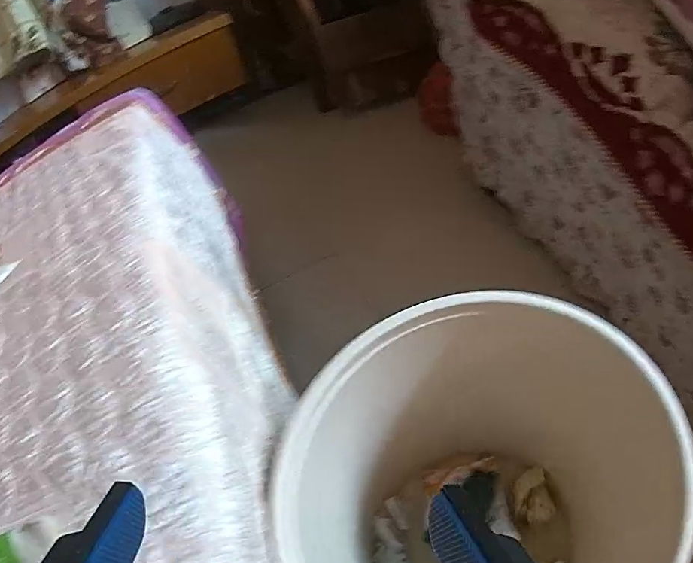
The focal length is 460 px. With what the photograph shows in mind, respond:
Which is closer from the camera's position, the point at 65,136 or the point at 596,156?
the point at 596,156

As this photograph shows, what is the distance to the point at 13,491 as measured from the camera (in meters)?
0.187

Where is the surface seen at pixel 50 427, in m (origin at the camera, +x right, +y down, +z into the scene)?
(-0.167, 0.079, 0.214)

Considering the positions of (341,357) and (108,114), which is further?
(108,114)

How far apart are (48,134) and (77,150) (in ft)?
3.211

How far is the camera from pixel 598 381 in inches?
11.46

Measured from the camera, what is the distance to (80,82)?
1.217 metres

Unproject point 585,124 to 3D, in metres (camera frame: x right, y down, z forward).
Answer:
(0.296, -0.202, 0.494)

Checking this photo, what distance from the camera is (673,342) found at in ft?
1.625

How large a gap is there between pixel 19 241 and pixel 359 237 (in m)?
0.682

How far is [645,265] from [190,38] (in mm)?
1326

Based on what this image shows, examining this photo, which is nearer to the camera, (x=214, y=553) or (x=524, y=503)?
(x=214, y=553)

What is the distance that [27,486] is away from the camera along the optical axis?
0.618 feet

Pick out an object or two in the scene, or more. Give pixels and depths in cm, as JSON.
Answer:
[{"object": "cream bin", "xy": [486, 303], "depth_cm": 31.2}]

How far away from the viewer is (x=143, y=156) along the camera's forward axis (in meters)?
0.448

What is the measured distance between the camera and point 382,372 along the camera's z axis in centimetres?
32.9

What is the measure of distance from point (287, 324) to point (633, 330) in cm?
60.2

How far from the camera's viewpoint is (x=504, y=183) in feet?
2.762
